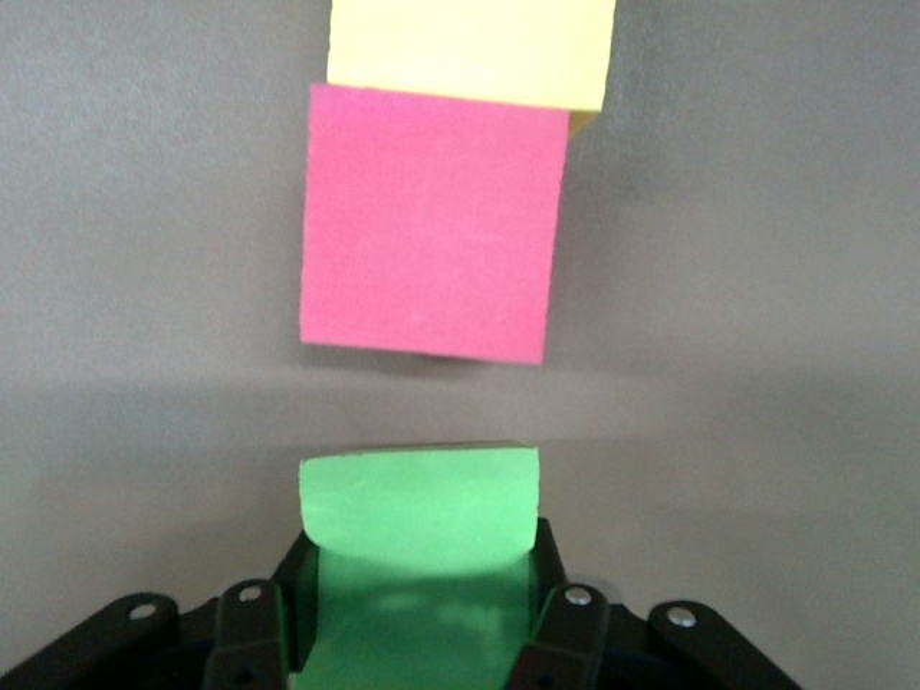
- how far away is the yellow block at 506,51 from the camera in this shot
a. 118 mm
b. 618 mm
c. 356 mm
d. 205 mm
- a
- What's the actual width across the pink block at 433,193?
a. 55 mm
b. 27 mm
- a
